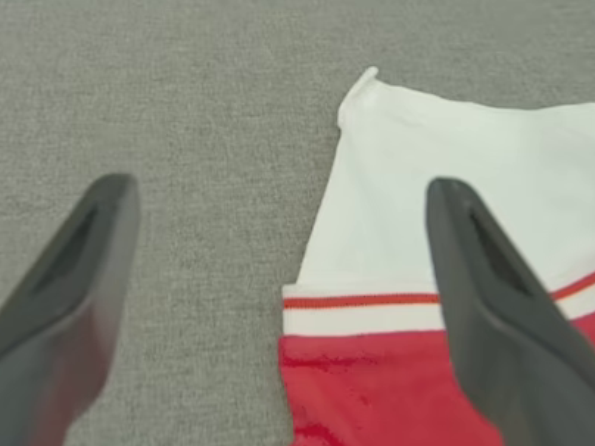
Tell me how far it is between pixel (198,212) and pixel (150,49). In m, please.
0.105 m
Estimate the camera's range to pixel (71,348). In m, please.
0.078 m
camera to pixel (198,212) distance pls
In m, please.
0.263 m
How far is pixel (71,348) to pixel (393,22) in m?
0.309 m
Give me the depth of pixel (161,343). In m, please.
0.230 m
